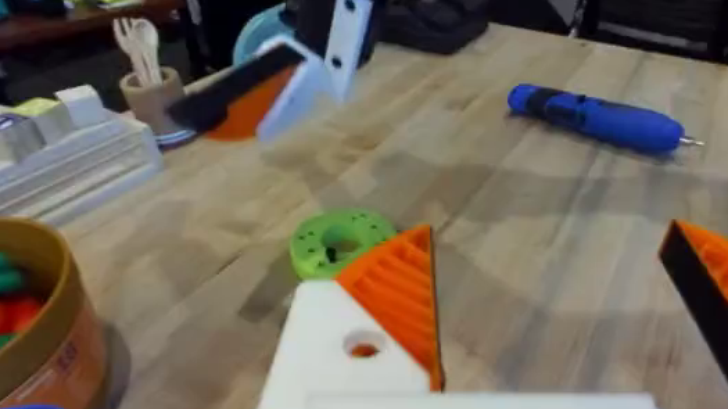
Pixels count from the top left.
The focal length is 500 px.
[request] Does the blue screwdriver at 596,117 fit in 3 centimeters of space side to side? True or false?
[reply] false
